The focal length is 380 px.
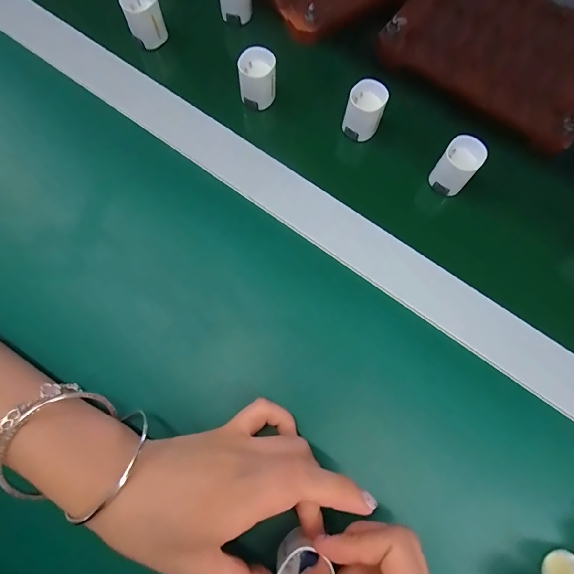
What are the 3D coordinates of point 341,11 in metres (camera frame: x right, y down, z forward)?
(0.049, -0.250, 0.342)

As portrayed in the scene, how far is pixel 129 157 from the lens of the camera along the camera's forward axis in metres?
0.325

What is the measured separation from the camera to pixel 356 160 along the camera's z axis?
13.76 inches

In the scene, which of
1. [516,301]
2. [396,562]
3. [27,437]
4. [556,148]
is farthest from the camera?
[516,301]

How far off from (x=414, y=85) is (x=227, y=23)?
0.604 feet

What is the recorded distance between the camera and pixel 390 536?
18.6 cm

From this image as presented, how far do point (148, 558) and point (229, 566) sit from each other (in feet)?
0.137

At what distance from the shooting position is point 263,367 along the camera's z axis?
0.432 m

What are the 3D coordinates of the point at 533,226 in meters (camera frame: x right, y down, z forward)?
(0.221, -0.054, 0.337)

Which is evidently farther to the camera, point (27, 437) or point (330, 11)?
point (330, 11)

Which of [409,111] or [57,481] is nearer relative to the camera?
[57,481]

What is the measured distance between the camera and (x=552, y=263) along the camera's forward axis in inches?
13.13

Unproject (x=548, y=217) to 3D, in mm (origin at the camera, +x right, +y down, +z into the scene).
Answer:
(232, -62, 334)

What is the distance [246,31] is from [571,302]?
388 mm

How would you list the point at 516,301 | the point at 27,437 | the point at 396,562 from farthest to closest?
the point at 516,301, the point at 27,437, the point at 396,562

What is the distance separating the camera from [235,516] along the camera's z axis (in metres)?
0.173

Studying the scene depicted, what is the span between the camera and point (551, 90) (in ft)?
1.057

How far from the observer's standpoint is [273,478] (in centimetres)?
17.9

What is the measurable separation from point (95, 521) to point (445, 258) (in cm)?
33.5

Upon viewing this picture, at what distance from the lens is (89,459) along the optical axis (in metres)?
0.205

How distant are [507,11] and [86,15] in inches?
19.99

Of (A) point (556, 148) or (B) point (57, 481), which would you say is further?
(A) point (556, 148)

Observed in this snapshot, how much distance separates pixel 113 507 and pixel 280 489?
87mm
